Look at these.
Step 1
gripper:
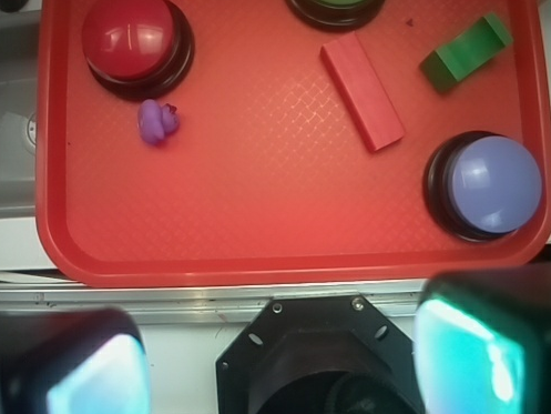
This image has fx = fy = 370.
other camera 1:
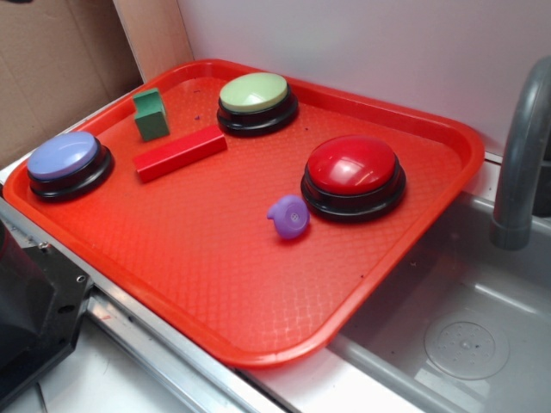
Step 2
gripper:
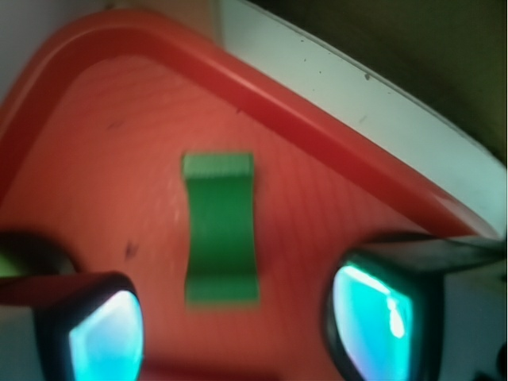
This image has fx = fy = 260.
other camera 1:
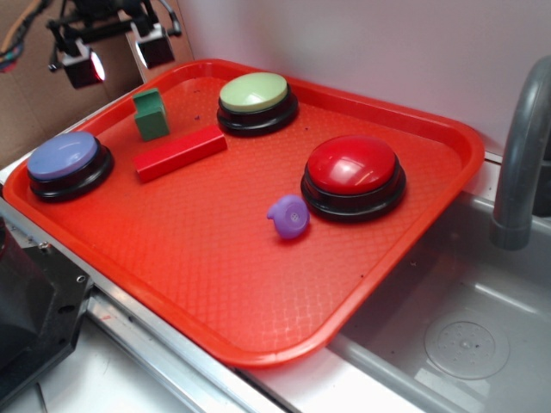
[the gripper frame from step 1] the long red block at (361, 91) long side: 9.3cm
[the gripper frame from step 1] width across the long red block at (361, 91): 3.3cm
